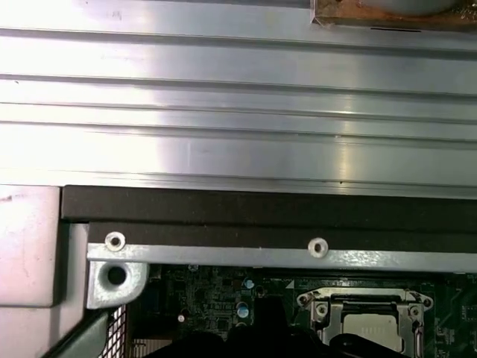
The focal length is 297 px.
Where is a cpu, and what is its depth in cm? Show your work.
Location: (365, 326)
Endpoints: (345, 316), (398, 334)
Apparent size = √((398 - 345)² + (334 - 316)²) = 56 px
Physical size ≈ 4.1 cm
Distance from the camera = focal length · physical size / apparent size = 297 · 4.1 / 56 = 21.7 cm
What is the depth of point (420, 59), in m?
0.252
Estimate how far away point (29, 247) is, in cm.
7.0
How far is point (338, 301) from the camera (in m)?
0.212
